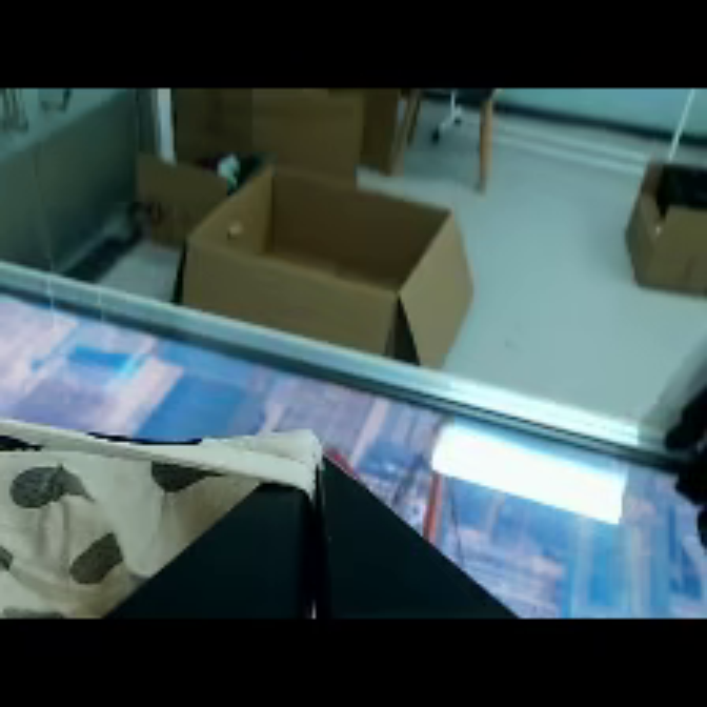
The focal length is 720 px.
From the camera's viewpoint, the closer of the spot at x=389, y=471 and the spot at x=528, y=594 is the spot at x=528, y=594.
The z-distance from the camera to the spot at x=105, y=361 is one thousand two hundred eighty-one millimetres.
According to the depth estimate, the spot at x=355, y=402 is one thousand two hundred twenty-two millimetres from the camera.
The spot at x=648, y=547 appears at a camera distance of nine hundred eighty-eight millimetres.
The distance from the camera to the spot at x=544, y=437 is one thousand one hundred sixty-five millimetres.
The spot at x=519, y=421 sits one thousand one hundred seventy-five millimetres from the camera.
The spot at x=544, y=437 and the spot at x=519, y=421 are forty-six millimetres apart.
